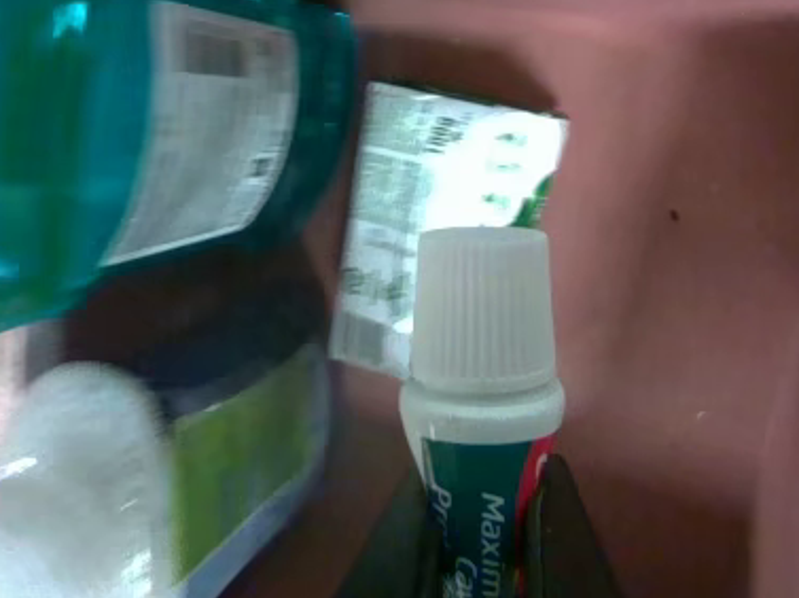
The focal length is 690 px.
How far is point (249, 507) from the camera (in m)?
0.188
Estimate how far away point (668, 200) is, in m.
0.206
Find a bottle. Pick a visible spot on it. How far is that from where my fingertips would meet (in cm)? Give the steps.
Where the fingertips would meet: pixel (452, 501), depth ≈ 9.5 cm
Bottle: pixel (482, 399), depth ≈ 8.0 cm
Ahead = object depth - fingertip depth = 8.0 - 9.5 = -1.5 cm
Right of the fingertips ≈ 0.3 cm
Down from the fingertips ≈ -1.7 cm
Distance = sqrt(ahead^2 + right^2 + down^2) = sqrt((-1.5)^2 + 0.3^2 + (-1.7)^2) = 2.3 cm
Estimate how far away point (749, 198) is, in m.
0.199
